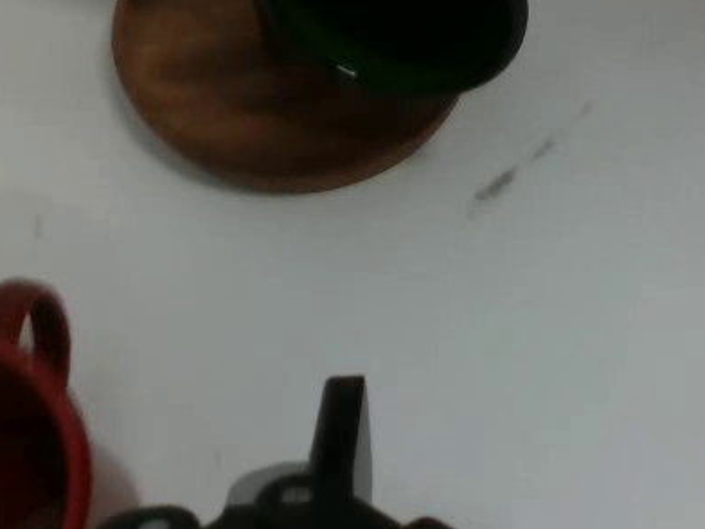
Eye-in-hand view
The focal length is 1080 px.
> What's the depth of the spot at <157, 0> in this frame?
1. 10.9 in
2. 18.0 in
2
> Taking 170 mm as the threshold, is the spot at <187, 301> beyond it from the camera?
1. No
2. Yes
2
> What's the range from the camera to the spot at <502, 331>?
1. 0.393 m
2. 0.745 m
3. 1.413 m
1
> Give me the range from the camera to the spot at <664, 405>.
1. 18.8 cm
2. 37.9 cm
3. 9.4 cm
2
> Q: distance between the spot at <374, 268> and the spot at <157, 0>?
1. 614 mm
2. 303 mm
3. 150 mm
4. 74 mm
3
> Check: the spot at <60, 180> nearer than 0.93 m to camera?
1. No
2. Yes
2
